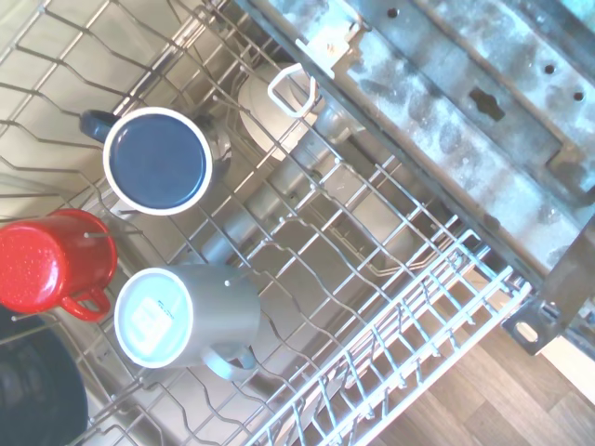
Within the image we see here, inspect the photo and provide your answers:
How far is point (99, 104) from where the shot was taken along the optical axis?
1.648 ft

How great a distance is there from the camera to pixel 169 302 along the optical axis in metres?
0.435

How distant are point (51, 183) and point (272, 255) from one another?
8.66 inches

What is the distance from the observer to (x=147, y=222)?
22.23 inches

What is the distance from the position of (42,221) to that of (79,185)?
0.302 feet

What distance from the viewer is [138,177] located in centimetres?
44.5

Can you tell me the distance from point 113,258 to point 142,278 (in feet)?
0.374

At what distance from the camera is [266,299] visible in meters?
0.563

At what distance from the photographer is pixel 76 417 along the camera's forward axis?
573 millimetres

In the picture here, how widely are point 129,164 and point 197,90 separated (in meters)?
0.126

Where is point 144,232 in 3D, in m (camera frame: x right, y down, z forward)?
(-0.163, 0.007, 0.566)

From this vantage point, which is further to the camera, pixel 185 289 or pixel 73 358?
pixel 73 358

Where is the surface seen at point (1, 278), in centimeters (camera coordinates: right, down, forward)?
(-25.6, 4.4, 47.4)

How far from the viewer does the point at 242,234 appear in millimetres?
534

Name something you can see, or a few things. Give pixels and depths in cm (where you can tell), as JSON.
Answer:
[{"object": "dark mug", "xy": [156, 163], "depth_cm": 44.3}, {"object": "mug cup", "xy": [191, 316]}, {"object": "red mug", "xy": [54, 260]}]

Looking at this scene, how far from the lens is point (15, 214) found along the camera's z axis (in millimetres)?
528
